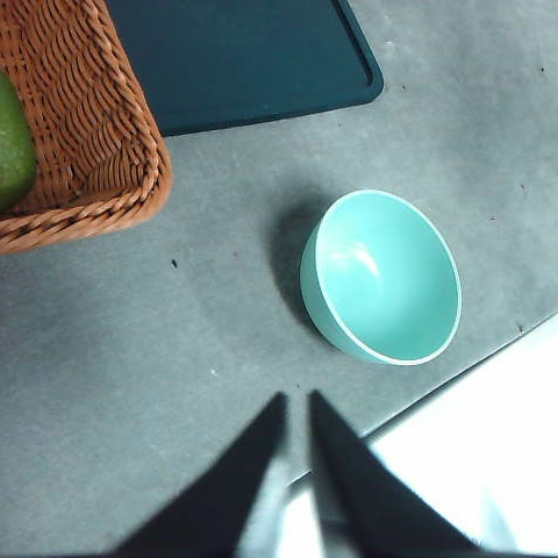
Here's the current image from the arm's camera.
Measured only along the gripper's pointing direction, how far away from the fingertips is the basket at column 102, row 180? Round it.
Around 0.19 m.
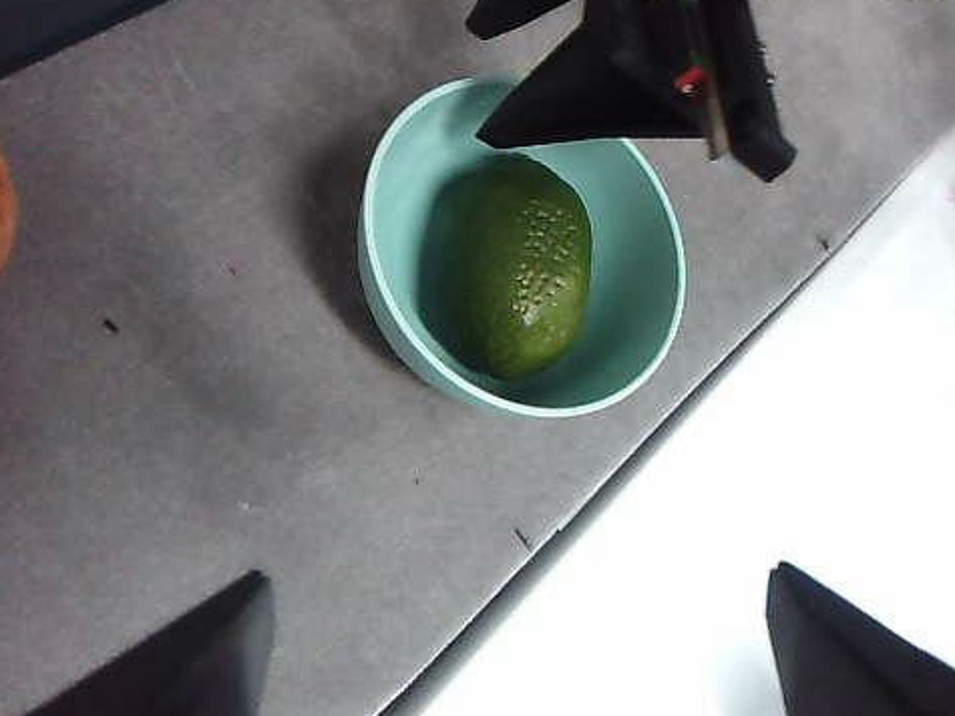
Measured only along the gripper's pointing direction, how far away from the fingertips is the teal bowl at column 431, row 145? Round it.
Around 0.23 m.
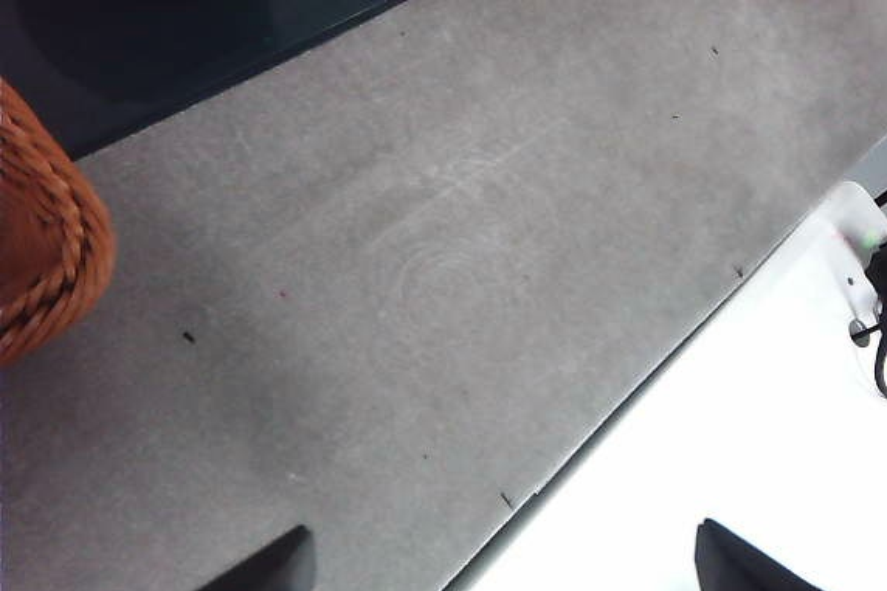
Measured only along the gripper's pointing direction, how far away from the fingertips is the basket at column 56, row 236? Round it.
Around 0.12 m.
